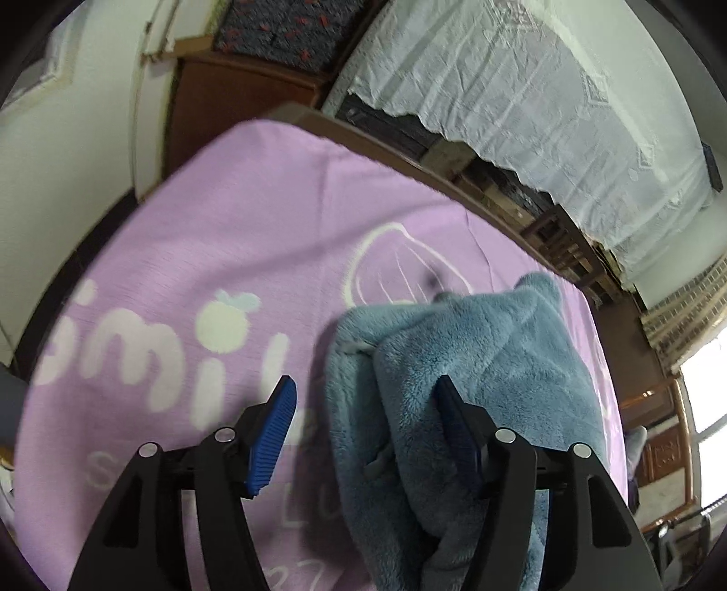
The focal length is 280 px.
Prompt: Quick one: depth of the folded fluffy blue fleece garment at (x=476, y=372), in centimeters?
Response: 14.6

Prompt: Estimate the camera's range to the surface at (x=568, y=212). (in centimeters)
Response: 100.6

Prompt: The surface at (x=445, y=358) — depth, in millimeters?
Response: 146

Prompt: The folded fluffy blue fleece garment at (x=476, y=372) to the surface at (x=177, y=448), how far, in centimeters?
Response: 16.8

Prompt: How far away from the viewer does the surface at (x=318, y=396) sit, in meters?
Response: 0.165

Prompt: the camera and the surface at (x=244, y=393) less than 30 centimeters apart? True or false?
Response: true

